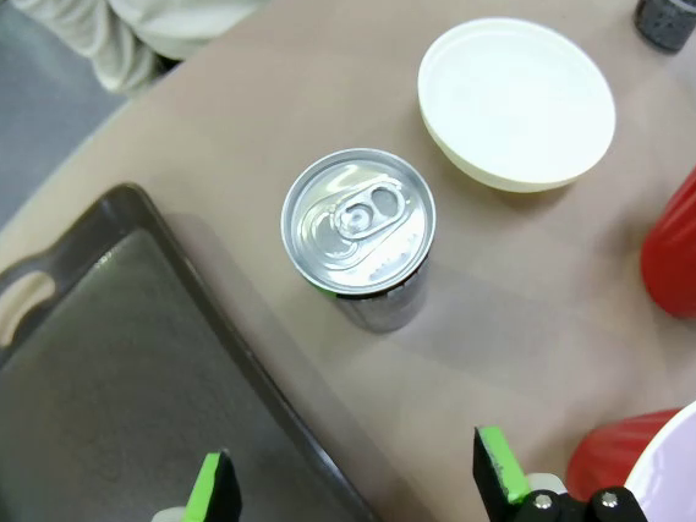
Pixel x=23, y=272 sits 25cm from the camera.
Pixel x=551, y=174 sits 21cm from the camera.
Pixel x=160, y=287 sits 24cm from the camera.
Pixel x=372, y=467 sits 22cm from the camera.
